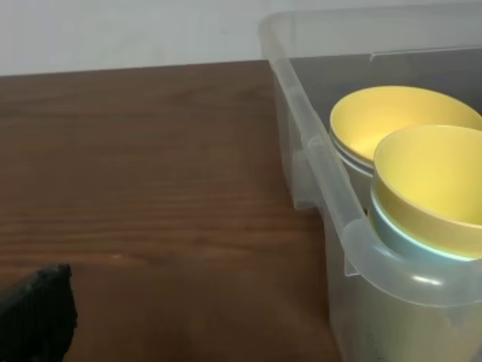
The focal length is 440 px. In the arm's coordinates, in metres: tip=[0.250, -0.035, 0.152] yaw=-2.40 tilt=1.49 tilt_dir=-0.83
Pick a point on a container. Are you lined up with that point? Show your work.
Container: at (411, 316)
Where the gripper would land if lowered vertically: below the picture
Error right in the picture ≈ 0.057 m
Error up in the picture ≈ 0.048 m
Picture right, in the arm's axes = (cos(yaw), sin(yaw)) = (cos(-2.40), sin(-2.40)) = (-0.737, -0.675)
Picture up, in the arm's axes = (-sin(yaw), cos(yaw)) = (0.675, -0.737)
Move = error right × picture right + error up × picture up = 0.057 × (-0.737, -0.675) + 0.048 × (0.675, -0.737) = (-0.010, -0.074) m
New position = tip + move = (0.250, -0.035) + (-0.010, -0.074) = (0.240, -0.109) m
Distance to move = √((-0.010)² + (-0.074)²) = 0.075 m
Lined up (within 0.02 m)? 0.075 ≥ 0.02, so no
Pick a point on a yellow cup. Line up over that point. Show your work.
Yellow cup: at (466, 189)
Where the gripper would land if lowered vertically: below the picture
Error right in the picture ≈ 0.096 m
Error up in the picture ≈ 0.109 m
Picture right, in the arm's axes = (cos(yaw), sin(yaw)) = (cos(-2.40), sin(-2.40)) = (-0.737, -0.675)
Picture up, in the arm's axes = (-sin(yaw), cos(yaw)) = (0.675, -0.737)
Move = error right × picture right + error up × picture up = 0.096 × (-0.737, -0.675) + 0.109 × (0.675, -0.737) = (0.003, -0.145) m
New position = tip + move = (0.250, -0.035) + (0.003, -0.145) = (0.253, -0.180) m
Distance to move = √(0.003² + (-0.145)²) = 0.145 m
Lined up already (within 0.02 m)? 0.145 ≥ 0.02, so no
